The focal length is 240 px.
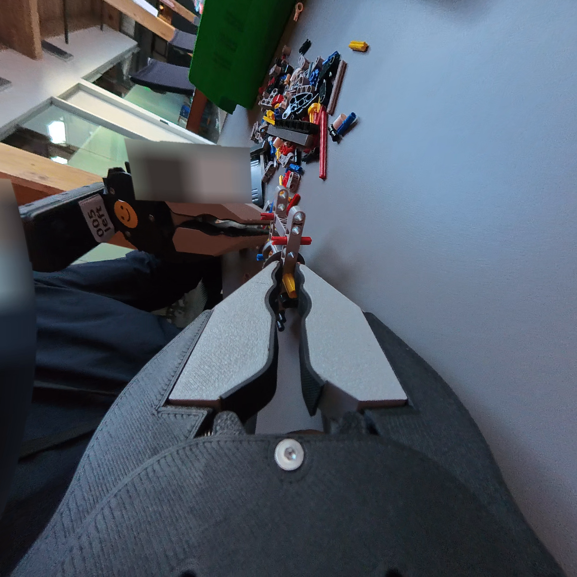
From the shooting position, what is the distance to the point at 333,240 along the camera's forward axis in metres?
0.162

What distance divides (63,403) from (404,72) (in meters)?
0.431

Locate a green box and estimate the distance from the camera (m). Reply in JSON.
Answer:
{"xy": [237, 53], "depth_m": 0.351}

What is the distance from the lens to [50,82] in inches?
133.90

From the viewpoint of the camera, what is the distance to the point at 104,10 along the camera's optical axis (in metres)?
4.923

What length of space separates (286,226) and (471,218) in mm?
86

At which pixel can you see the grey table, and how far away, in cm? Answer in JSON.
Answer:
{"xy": [437, 218], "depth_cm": 10.4}

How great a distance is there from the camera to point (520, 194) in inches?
3.20

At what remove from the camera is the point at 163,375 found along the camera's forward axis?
70mm

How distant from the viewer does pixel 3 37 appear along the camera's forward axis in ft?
11.014

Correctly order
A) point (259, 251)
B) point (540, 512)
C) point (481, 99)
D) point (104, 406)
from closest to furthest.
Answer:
point (540, 512)
point (481, 99)
point (259, 251)
point (104, 406)

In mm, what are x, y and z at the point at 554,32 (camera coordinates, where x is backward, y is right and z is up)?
(-82, 90, 86)

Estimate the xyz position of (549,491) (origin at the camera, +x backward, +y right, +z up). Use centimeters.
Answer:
(-6.4, 6.9, -5.4)

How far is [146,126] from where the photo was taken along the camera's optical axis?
164.34 inches

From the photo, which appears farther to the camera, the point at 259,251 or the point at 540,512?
the point at 259,251

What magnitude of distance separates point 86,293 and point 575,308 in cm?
52.4

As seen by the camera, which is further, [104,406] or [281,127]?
[104,406]

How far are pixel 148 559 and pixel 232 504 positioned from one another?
13 mm

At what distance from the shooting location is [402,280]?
0.113 meters
